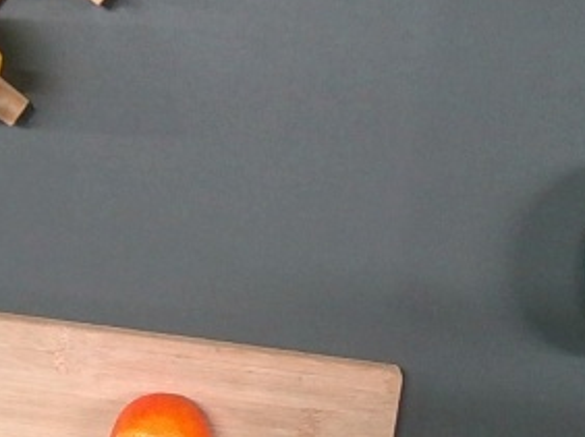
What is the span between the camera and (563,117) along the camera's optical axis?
0.53m

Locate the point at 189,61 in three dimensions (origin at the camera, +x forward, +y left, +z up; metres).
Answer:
(0.536, 0.069, 0.104)

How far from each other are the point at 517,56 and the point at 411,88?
0.228 ft

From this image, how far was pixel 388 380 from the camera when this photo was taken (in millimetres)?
550

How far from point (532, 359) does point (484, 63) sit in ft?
0.67

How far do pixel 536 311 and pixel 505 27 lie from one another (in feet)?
0.62

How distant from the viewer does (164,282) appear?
1.834 ft

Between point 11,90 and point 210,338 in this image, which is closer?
point 11,90

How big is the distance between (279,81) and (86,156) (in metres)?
0.14

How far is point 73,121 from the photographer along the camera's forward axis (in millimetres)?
544

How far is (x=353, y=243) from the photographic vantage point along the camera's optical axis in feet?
1.80

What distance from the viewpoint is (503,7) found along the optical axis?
1.717 ft

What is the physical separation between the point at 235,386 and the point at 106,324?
0.334 feet

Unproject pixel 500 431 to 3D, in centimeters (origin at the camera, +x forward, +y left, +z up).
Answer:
(56.6, -14.6, -15.0)

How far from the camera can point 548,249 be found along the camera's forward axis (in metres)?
0.55

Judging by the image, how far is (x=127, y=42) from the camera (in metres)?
0.54

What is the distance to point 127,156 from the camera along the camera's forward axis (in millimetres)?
546

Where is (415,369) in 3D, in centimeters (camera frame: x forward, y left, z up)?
(56.1, -8.5, -10.6)
